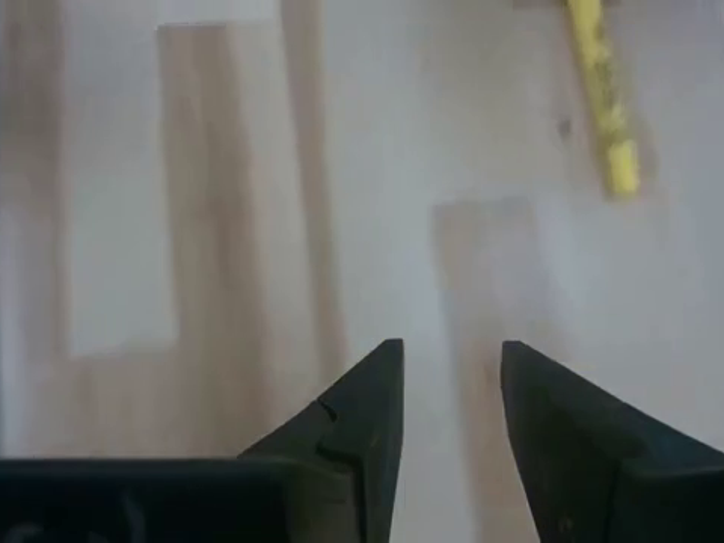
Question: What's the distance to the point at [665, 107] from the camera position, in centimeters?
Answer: 18.0

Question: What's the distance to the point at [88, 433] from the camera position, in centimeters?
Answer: 15.9

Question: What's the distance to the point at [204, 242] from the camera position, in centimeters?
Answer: 16.8

